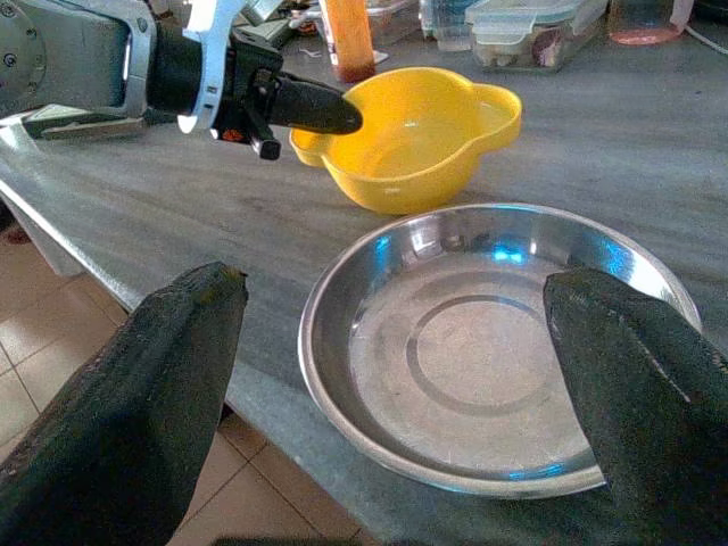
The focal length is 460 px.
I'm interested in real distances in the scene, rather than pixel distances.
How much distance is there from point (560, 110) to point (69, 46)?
1.164 feet

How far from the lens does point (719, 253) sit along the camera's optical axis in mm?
227

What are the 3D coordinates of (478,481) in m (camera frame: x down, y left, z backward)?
(0.064, -0.035, -0.136)

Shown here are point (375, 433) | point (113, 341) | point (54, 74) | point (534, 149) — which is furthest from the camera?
point (534, 149)

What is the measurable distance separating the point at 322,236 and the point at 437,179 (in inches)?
3.55

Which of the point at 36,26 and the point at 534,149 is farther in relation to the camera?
the point at 534,149

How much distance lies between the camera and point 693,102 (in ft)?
1.17

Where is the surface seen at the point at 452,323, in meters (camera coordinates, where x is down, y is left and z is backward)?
(0.028, -0.044, -0.223)

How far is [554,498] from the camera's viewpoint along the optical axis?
159 millimetres

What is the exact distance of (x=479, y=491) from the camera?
0.13 metres

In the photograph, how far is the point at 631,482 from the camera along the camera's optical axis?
0.07 metres

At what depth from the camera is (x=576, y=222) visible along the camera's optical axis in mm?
219

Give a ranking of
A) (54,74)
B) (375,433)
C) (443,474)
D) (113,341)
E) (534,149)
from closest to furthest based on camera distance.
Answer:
(113,341), (443,474), (375,433), (54,74), (534,149)

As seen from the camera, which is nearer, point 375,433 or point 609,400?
point 609,400

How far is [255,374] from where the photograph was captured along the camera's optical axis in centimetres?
23.0

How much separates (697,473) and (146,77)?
0.853ft

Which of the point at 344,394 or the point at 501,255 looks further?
the point at 501,255

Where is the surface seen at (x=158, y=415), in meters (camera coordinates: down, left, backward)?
(0.020, 0.027, -0.062)

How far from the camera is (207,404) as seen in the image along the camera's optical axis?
78 mm

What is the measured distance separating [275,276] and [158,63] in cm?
13.3

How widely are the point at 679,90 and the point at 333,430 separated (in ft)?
1.28

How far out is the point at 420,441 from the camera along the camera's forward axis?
17.9 centimetres

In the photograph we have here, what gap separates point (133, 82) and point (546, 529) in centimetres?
26.4
